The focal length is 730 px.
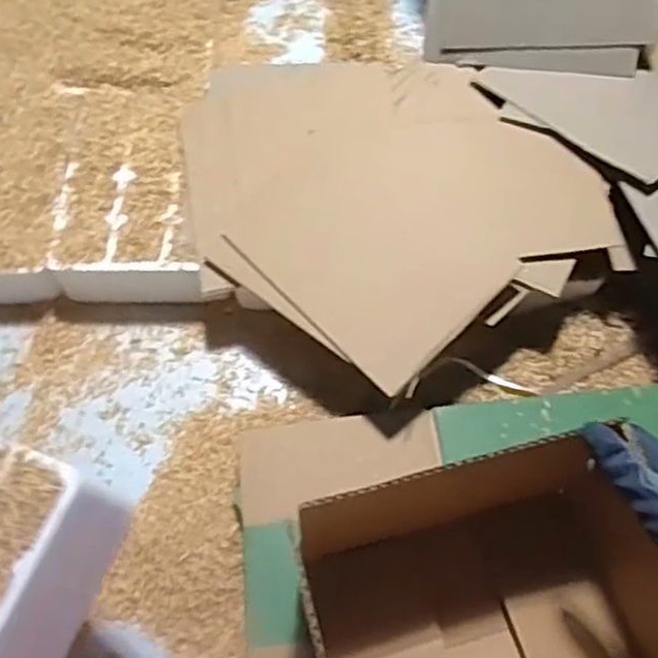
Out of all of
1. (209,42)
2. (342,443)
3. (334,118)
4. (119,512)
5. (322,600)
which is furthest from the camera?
(209,42)

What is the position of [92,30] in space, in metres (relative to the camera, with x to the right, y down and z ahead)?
(-0.288, -0.364, 0.861)

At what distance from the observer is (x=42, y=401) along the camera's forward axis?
75.0 cm

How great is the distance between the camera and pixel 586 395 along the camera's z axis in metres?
0.71

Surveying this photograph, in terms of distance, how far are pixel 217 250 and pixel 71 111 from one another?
0.26 m

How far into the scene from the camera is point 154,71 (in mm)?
836

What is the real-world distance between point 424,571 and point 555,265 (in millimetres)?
306

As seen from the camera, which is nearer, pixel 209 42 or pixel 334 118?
pixel 334 118

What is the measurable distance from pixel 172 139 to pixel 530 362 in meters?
0.46

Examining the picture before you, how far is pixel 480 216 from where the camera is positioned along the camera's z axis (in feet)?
2.62

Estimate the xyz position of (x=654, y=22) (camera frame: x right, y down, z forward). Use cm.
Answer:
(36.3, -34.3, 78.6)

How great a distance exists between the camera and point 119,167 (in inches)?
31.04

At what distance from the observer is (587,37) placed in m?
0.81

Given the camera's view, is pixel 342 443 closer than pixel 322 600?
No

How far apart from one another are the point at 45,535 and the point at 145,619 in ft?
0.80

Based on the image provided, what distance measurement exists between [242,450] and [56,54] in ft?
1.74

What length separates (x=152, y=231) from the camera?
29.66 inches

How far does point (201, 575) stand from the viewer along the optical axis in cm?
65.8

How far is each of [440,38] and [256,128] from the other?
0.816 feet

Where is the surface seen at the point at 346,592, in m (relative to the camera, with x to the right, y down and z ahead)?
(0.014, 0.217, 0.617)

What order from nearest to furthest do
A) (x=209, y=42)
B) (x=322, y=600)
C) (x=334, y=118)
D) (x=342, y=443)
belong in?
(x=322, y=600), (x=342, y=443), (x=334, y=118), (x=209, y=42)

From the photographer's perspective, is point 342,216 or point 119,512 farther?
point 342,216

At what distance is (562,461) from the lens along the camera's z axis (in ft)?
2.16
